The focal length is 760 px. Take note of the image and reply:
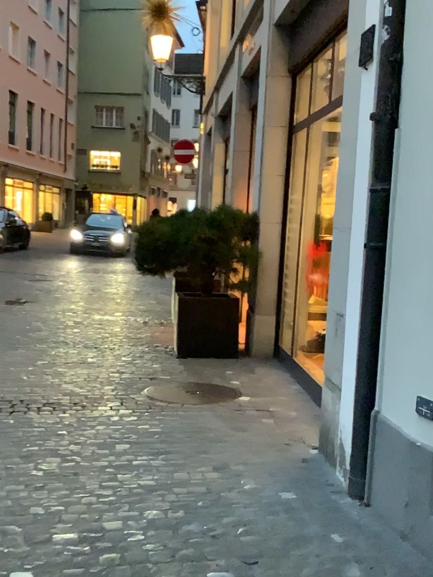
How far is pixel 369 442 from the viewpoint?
11.4ft

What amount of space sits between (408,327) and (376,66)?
1254mm

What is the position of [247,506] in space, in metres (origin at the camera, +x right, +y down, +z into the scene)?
(0.14, 0.99, 3.43)

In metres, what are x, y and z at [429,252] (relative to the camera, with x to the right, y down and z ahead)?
(0.84, -0.14, 3.05)

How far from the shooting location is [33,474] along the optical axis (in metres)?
3.74

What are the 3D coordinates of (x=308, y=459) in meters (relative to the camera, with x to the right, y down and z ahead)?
(0.50, 0.94, 4.16)

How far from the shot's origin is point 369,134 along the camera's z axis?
370 centimetres

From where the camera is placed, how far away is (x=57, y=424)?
4660 millimetres

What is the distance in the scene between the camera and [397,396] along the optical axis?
327 centimetres

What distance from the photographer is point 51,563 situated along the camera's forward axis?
2751 mm

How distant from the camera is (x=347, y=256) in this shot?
399cm

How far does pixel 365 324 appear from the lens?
3689mm

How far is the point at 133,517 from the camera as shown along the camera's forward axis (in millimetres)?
3238
